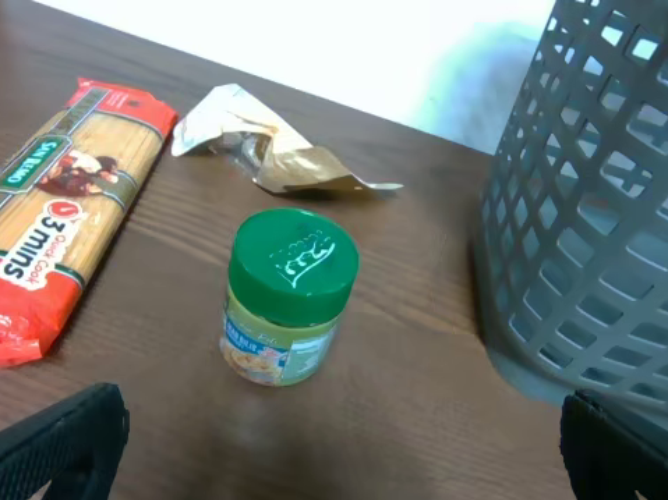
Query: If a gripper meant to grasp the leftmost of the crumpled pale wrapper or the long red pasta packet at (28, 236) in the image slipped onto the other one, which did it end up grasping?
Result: the crumpled pale wrapper
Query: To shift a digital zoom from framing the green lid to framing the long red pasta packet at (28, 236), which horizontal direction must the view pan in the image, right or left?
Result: left
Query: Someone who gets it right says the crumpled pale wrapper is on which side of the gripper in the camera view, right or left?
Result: left
